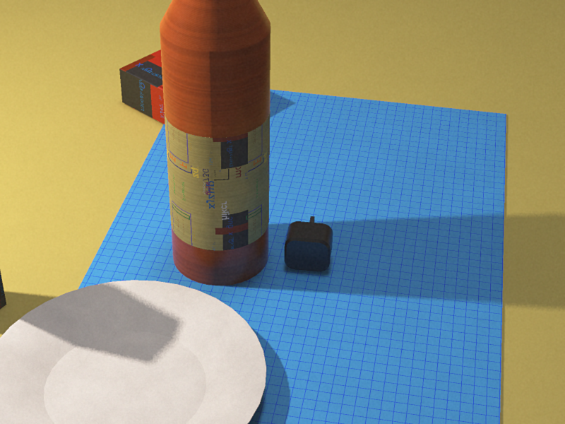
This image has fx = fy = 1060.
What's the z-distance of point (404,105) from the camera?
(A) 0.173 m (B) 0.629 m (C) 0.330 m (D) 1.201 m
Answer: D
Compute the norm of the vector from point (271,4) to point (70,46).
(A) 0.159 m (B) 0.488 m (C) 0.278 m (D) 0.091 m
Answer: C
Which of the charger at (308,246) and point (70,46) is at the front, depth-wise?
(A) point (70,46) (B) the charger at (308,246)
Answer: B
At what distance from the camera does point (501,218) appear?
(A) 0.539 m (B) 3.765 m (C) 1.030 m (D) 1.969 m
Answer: C
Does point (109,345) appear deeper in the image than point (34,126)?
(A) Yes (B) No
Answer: B
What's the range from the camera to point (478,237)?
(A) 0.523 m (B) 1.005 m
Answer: B
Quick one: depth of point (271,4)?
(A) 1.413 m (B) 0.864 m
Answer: A
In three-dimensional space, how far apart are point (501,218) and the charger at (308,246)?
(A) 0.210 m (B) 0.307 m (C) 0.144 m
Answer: A
